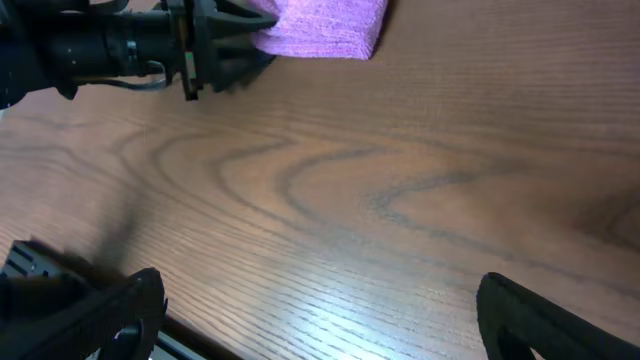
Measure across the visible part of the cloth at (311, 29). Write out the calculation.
Real size ≈ 11.2 cm
Edges: (267, 29), (379, 29)
Size in pixels = 379 - 267 = 112 px
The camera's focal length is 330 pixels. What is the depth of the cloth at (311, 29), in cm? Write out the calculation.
Distance = focal length * real size / size in pixels = 330 * 11.2 / 112 = 33.0 cm
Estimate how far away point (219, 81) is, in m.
0.33
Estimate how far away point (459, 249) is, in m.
0.22
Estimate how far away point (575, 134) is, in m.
0.21
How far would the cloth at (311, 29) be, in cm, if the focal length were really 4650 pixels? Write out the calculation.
Distance = focal length * real size / size in pixels = 4650 * 11.2 / 112 = 465.0 cm
